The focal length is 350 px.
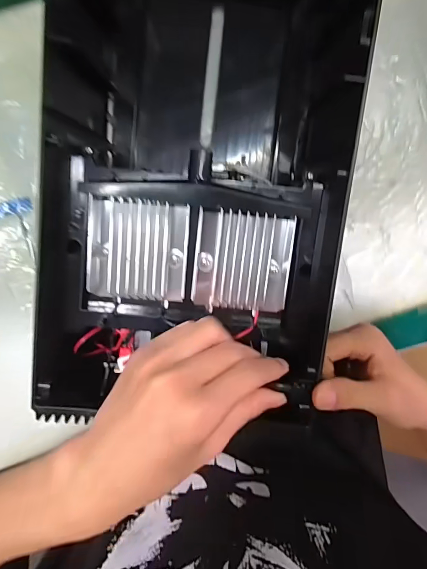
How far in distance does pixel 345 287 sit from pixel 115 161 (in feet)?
0.868

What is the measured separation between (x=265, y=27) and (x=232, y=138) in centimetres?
10.1

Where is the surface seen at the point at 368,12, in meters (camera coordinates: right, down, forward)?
(0.091, -0.160, 0.186)

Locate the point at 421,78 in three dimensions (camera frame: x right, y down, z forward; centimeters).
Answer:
(20.1, -20.0, 31.3)

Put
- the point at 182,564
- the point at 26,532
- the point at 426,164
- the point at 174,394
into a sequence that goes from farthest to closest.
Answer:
the point at 426,164, the point at 182,564, the point at 26,532, the point at 174,394

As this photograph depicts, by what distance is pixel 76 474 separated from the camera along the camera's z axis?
213 millimetres

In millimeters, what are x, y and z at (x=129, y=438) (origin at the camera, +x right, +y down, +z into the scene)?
(-45, 81, 203)

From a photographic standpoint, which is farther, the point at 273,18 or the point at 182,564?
the point at 273,18

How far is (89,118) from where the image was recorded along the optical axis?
0.277 meters

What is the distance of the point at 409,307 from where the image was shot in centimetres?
37.9

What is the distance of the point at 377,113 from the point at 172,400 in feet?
1.039

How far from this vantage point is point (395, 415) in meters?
0.250

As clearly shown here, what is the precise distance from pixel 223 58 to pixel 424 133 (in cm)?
21.0

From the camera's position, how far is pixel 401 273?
1.205 ft

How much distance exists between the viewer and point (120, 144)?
32.2 centimetres

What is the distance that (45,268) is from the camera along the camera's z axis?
22.7cm

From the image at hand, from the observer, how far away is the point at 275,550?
0.250m

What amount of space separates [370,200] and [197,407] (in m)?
0.272

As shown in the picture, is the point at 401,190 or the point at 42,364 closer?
the point at 42,364

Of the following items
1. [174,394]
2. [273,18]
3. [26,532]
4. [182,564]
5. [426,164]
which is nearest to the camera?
[174,394]

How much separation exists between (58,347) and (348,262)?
28.1 cm

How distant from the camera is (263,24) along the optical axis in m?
0.293

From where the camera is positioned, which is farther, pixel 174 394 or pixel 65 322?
pixel 65 322
